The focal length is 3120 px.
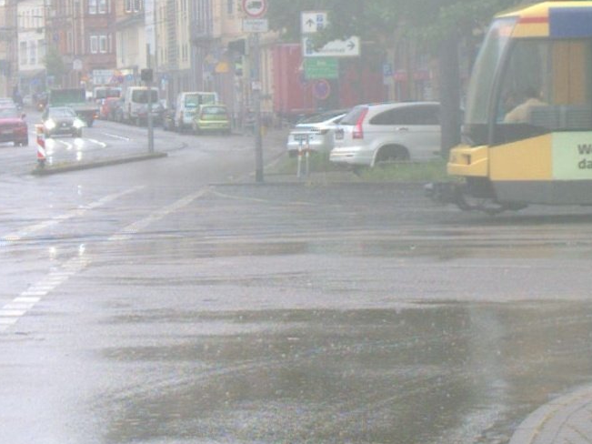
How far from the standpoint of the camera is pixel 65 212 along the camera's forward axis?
77.7 metres

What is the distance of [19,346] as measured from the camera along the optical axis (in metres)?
22.2

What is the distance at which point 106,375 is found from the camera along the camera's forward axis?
19754mm

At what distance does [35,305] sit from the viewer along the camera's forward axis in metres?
26.3

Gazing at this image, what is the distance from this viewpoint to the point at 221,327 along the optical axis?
79.0ft

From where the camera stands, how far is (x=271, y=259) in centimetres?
3244

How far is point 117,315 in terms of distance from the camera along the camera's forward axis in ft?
82.9

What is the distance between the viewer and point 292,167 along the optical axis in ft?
253

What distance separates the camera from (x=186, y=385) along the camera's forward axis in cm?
1937

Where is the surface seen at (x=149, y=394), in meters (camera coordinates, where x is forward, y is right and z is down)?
(18.51, -0.87, 1.02)
